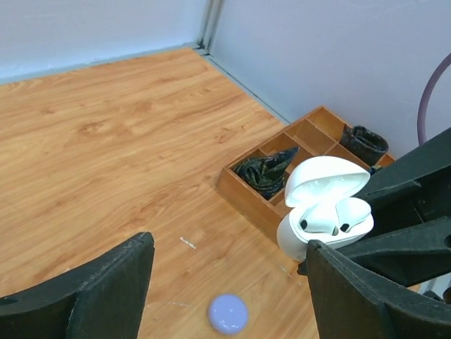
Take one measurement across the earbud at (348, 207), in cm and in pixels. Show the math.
Physical size ≈ 1.4 cm
Opposite edges: (342, 199), (359, 223)
Size in pixels = √((359 − 342)² + (223 − 199)²) = 29 px
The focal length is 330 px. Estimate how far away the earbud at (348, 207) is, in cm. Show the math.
Distance from the camera = focal length × physical size ÷ size in pixels = 330 × 1.4 ÷ 29 = 15.9 cm
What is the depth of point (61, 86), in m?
0.585
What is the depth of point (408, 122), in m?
0.646
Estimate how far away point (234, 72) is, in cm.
87.1
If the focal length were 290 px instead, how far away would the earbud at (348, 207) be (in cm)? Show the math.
Distance from the camera = focal length × physical size ÷ size in pixels = 290 × 1.4 ÷ 29 = 14.0 cm
